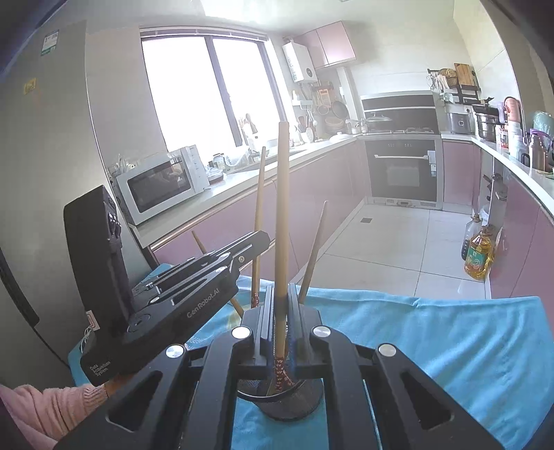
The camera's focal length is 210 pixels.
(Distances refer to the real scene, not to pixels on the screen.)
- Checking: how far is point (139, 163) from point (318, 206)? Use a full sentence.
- Taking depth into account, point (139, 163) and point (318, 206) are 49.7 inches apart.
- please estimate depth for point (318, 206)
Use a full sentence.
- Relative to the camera, point (318, 206) sits at a depth of 60.2 inches.
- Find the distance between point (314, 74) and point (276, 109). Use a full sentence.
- Taking depth into account, point (314, 74) and point (276, 109) are 27.4 inches apart.
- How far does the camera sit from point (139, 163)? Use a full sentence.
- The distance between the camera and point (139, 163) comes out to 40.8 inches.
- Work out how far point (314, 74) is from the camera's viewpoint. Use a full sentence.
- Point (314, 74) appears at a camera distance of 77.0 inches.
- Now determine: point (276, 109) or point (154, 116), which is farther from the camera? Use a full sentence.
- Comparing point (154, 116) and point (276, 109), the more distant object is point (276, 109).
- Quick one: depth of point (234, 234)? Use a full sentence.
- Seen from the camera, point (234, 234) lies at a depth of 38.7 inches.
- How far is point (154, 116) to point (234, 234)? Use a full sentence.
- A straight line from point (154, 116) to point (234, 234) would be 39.0 inches long.
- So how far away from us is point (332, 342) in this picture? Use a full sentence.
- The distance from the camera to point (332, 342) is 2.9 inches.
